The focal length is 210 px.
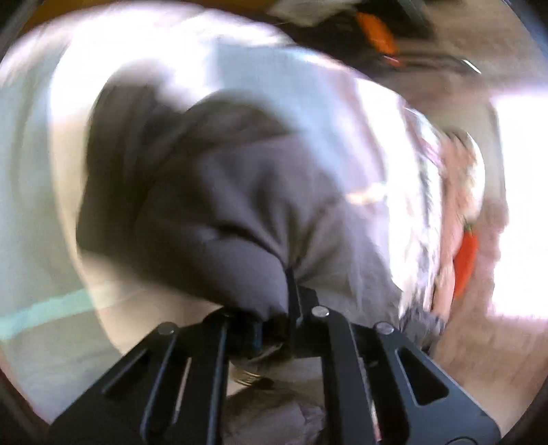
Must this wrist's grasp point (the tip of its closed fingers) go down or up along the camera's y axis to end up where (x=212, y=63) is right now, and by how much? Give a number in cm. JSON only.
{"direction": "up", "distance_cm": 14.2}

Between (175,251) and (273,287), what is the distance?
0.142ft

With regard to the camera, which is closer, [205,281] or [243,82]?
[205,281]

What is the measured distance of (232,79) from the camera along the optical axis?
12.2 cm

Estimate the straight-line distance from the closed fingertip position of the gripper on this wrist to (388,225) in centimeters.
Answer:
22.5

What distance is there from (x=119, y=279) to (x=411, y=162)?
18.25 inches

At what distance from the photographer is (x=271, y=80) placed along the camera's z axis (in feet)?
0.465

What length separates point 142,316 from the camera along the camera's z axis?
10.6 cm

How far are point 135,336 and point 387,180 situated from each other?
335 mm

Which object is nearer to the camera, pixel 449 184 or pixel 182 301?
pixel 182 301

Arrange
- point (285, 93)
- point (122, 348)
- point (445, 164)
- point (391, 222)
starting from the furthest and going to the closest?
1. point (445, 164)
2. point (391, 222)
3. point (285, 93)
4. point (122, 348)

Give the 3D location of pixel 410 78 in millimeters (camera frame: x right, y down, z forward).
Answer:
(729, -749, 758)

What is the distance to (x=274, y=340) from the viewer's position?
0.078 meters

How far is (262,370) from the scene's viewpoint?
0.296ft

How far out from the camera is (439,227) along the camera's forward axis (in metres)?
0.576

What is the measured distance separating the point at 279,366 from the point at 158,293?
0.277ft

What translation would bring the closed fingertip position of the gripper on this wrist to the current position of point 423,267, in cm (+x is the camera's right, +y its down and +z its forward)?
(40.3, 9.6, 32.1)

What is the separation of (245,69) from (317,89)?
81 millimetres

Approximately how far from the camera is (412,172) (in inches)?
13.39

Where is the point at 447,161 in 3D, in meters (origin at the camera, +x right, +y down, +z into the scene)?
(0.746, -0.246, 0.650)

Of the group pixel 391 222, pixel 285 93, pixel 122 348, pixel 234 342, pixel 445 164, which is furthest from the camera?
pixel 445 164

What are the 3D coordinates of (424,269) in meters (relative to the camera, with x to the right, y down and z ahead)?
(0.432, 0.146, 0.477)

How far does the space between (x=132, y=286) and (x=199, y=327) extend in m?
0.066

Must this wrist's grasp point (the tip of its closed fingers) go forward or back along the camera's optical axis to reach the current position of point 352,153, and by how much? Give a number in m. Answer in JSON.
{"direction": "forward", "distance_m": 0.083}

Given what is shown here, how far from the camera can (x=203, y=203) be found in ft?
0.271

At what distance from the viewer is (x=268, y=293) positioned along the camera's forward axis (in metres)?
0.080

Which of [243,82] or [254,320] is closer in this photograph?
[254,320]
